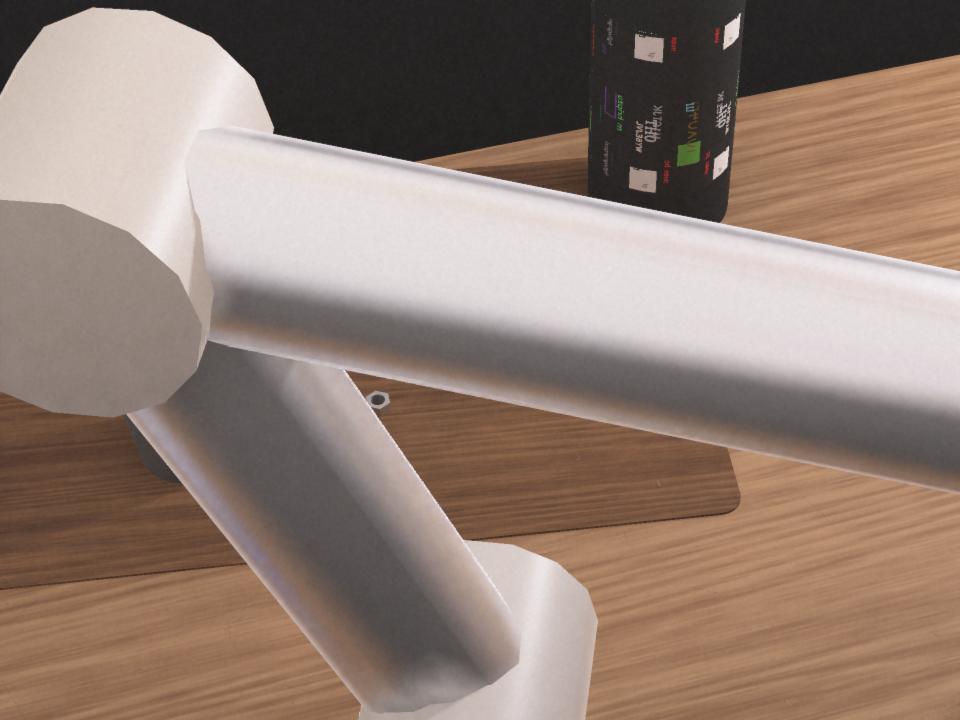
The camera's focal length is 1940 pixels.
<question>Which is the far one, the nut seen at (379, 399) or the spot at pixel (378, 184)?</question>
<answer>nut seen at (379, 399)</answer>
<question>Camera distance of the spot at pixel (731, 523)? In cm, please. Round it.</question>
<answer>103</answer>
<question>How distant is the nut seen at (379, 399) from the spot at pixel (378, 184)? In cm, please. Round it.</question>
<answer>52</answer>
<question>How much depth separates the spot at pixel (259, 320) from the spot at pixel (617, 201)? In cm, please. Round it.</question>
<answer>60</answer>
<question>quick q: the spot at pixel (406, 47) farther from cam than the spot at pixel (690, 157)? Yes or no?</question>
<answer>Yes</answer>
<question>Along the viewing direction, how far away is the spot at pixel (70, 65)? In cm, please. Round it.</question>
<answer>58</answer>
